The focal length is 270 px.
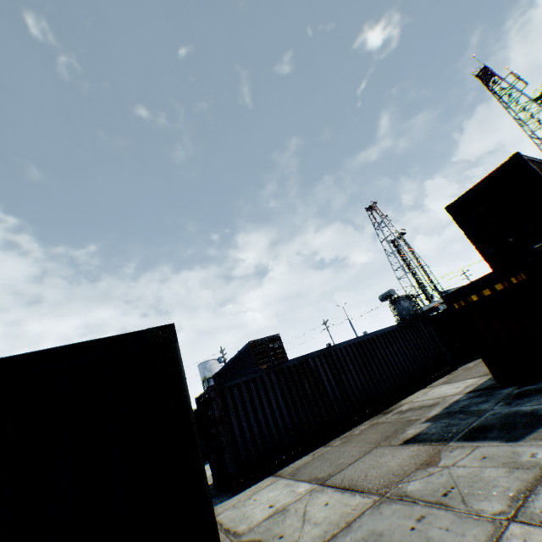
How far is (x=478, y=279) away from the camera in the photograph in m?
8.45

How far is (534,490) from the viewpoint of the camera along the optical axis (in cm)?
328

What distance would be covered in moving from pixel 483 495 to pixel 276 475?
5.98m

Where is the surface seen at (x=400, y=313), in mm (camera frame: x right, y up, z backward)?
(13537, -4483, -28406)

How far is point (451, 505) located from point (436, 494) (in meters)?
0.39

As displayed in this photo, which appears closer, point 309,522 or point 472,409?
point 309,522

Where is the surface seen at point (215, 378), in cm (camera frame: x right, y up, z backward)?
(-579, -1118, -2828)

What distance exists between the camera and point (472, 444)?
511cm

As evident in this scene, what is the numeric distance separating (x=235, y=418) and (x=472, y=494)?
6552mm

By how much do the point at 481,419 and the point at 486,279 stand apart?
4.22 m

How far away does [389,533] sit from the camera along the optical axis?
11.6 ft

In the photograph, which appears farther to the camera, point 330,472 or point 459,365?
point 459,365

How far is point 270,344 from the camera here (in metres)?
20.3

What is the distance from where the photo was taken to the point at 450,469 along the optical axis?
4.52m

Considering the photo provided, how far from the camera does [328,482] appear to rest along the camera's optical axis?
5992 mm

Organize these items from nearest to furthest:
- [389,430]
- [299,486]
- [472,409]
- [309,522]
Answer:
[309,522] < [299,486] < [472,409] < [389,430]

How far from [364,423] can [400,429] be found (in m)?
2.62

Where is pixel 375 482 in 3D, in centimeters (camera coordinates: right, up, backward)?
(197, -399, -511)

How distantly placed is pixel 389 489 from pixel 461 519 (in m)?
1.58

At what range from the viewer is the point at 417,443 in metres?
6.18

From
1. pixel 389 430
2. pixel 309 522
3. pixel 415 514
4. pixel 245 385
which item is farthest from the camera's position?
pixel 245 385

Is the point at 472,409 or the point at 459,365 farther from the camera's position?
the point at 459,365

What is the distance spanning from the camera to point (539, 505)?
3039 mm
